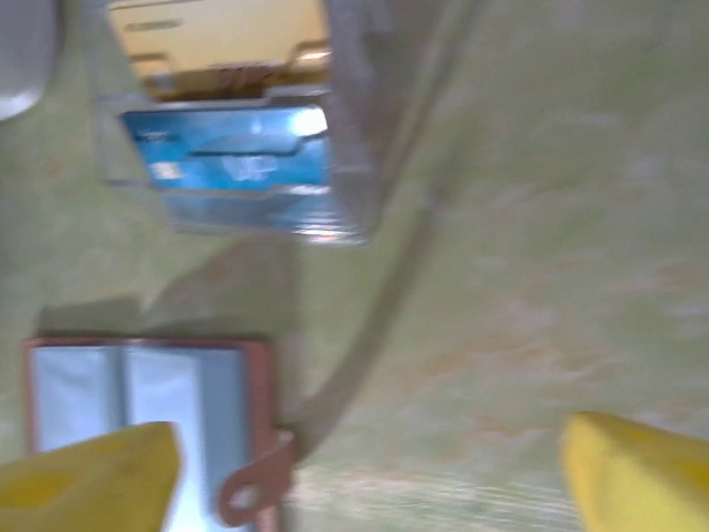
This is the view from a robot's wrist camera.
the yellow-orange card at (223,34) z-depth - 6.3 inches.
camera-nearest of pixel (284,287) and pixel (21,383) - Pixel (284,287).
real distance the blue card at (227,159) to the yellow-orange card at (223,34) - 1.8 inches.
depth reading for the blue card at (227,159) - 7.1 inches.
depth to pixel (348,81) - 6.7 inches.
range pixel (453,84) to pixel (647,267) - 4.1 inches.
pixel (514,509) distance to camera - 7.0 inches.
